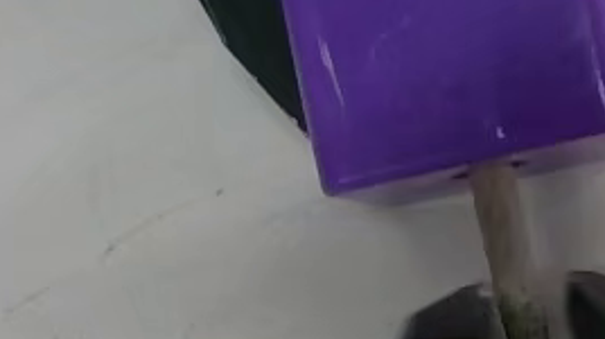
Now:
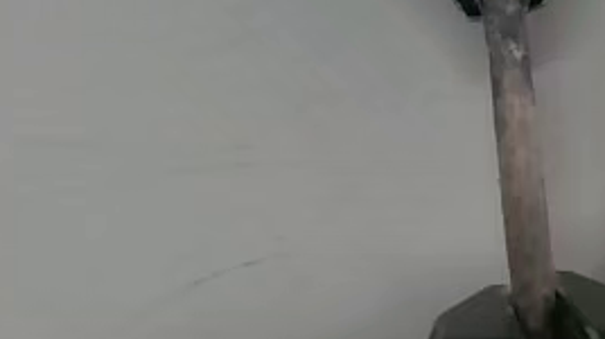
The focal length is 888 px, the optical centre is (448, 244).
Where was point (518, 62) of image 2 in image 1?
moved
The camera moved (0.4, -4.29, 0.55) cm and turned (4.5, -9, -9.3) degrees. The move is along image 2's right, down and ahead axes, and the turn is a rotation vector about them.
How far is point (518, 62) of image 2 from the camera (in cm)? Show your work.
In image 1: it moved, so can't triangulate
Depth: about 9.3 cm
